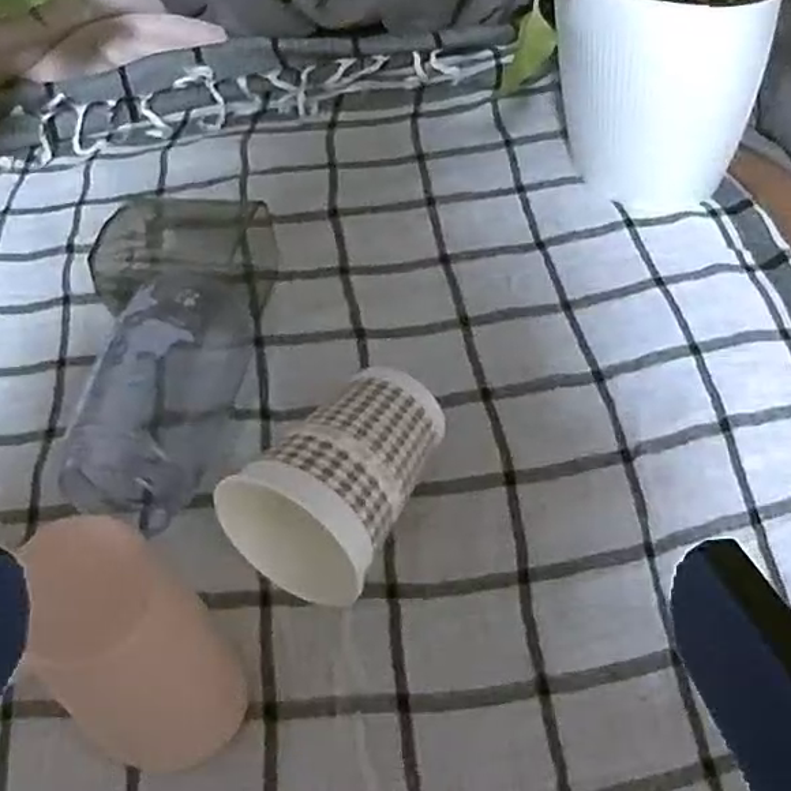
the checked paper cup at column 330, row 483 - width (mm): 60
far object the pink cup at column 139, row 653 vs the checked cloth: checked cloth
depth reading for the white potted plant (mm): 427
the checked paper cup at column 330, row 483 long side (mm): 106
